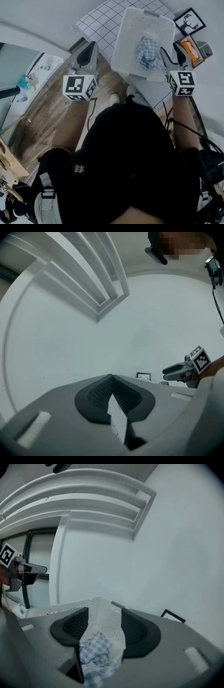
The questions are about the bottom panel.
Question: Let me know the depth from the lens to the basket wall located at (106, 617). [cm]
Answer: 34.2 cm

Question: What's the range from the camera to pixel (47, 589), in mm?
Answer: 895 mm

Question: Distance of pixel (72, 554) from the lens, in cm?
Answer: 70.9 cm

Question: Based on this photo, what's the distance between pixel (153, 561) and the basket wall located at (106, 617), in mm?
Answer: 580 mm

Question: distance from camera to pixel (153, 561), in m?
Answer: 0.547 m

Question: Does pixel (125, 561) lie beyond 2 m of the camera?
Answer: no

